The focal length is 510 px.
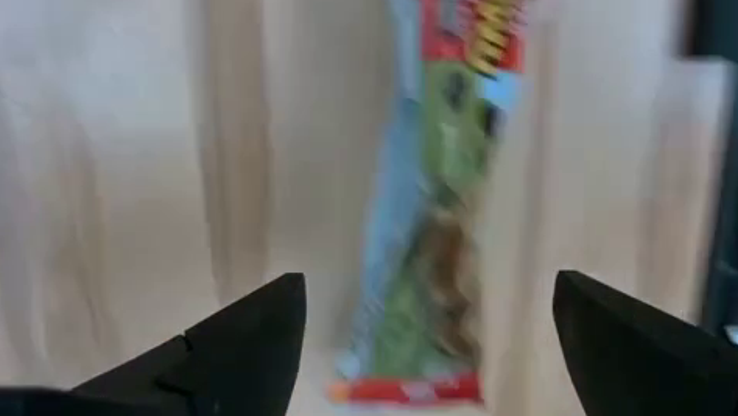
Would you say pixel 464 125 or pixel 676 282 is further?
pixel 676 282

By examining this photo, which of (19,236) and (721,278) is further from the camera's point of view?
(721,278)

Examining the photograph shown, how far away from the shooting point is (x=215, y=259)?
12.4cm

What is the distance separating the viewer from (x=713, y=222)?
0.142 m

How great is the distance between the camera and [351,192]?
0.408 ft

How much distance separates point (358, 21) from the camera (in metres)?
0.114

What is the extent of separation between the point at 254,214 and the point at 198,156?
0.018 m

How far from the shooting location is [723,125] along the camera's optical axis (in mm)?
134

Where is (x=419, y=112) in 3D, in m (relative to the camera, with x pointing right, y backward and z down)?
(0.011, -0.104, -0.020)

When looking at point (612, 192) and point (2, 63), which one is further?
point (612, 192)

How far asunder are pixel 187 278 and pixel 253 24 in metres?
0.062

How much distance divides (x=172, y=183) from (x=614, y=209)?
115 mm

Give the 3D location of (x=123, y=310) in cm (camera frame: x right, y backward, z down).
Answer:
(-5.9, -12.4, 2.5)

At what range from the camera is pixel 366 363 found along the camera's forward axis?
0.406ft

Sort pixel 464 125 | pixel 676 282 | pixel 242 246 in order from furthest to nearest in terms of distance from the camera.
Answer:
pixel 676 282
pixel 242 246
pixel 464 125

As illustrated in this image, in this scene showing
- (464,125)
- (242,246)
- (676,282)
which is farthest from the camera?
(676,282)

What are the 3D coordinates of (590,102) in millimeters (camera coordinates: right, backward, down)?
(57, -127, -27)

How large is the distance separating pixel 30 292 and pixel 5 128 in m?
0.038

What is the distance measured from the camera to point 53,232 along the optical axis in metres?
0.117

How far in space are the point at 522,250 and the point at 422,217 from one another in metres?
0.041

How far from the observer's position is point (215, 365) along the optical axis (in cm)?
6.7

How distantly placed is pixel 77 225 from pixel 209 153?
0.034m

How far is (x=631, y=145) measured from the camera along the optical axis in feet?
0.434
